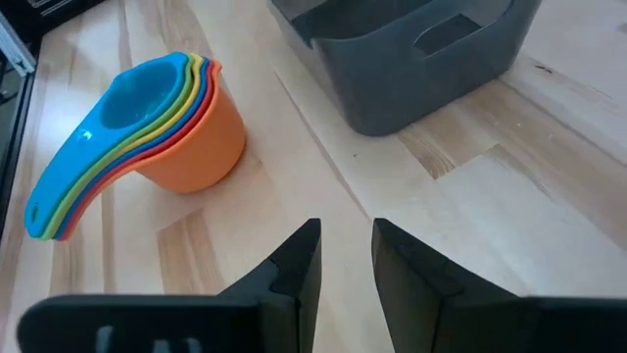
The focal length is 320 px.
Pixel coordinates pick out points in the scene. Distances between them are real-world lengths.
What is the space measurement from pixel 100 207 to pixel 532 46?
34.1cm

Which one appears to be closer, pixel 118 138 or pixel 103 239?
pixel 118 138

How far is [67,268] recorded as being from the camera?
232 millimetres

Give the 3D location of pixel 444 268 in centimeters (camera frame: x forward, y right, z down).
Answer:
(6.9, 2.8, 1.9)

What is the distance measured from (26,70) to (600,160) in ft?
2.031

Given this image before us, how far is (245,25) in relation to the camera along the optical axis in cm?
33.4

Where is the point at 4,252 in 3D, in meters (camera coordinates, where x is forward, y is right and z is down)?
(0.260, -0.259, 0.060)

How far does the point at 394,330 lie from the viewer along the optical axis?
0.083m

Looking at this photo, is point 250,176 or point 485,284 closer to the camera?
point 485,284

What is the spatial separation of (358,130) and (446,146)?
5.6cm

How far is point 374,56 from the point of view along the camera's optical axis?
0.150 metres

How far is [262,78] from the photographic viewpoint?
0.917 ft

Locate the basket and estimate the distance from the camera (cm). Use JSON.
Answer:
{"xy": [411, 59], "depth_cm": 16.1}

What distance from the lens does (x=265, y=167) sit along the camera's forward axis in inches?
8.90

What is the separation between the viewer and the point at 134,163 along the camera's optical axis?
0.598 feet

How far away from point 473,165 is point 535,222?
0.140 ft

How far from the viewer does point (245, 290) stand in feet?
0.197

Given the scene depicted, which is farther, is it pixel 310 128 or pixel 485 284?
pixel 310 128
